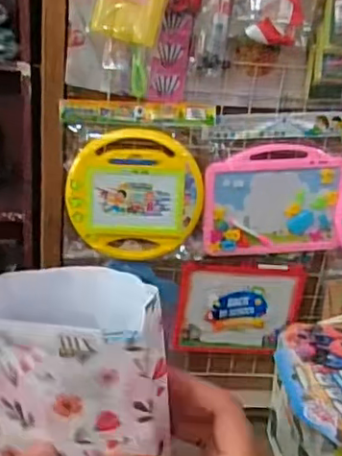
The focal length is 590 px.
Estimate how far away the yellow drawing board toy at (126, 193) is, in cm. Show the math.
Endpoints: (65, 193), (204, 193)
Physical size ≈ 29.6 cm
Apparent size = 204 - 65 = 139 px
Depth = focal length × physical size / apparent size = 590 × 29.6 / 139 = 125.6 cm
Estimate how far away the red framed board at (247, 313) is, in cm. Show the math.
Endpoints: (176, 307), (299, 307)
Physical size ≈ 28.7 cm
Apparent size = 299 - 176 = 123 px
Depth = focal length × physical size / apparent size = 590 × 28.7 / 123 = 137.7 cm
